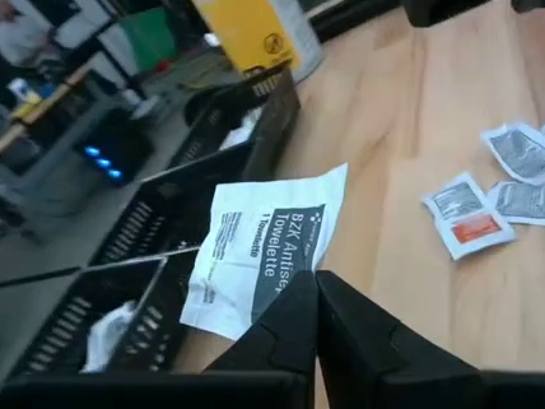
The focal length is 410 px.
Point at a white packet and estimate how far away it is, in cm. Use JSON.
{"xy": [473, 228], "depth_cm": 22.4}
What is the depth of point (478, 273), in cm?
20.7
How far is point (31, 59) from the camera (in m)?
3.45
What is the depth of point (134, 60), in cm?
468.3
